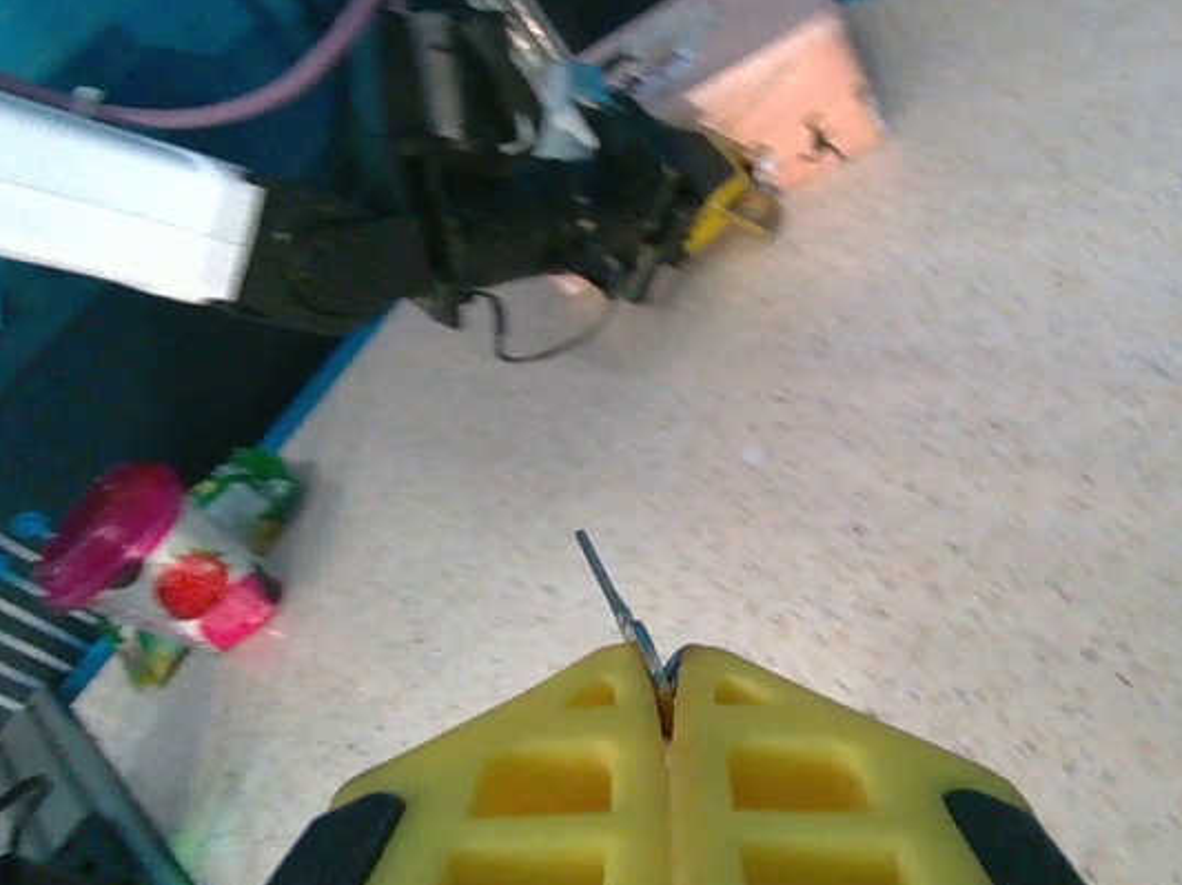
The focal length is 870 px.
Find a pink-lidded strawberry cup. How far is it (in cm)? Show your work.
Pixel: (138, 557)
Edge pixels: (79, 504), (220, 649)
Size in the image = √((220 - 79)² + (649 - 504)²) = 202 px
Real size ≈ 11.9 cm
Distance = focal length · real size / size in the image = 870 · 11.9 / 202 = 51.3 cm
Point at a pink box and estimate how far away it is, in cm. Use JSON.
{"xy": [746, 56], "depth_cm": 48.3}
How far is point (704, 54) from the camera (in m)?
0.521
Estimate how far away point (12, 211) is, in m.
0.295
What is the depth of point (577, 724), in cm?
7.4
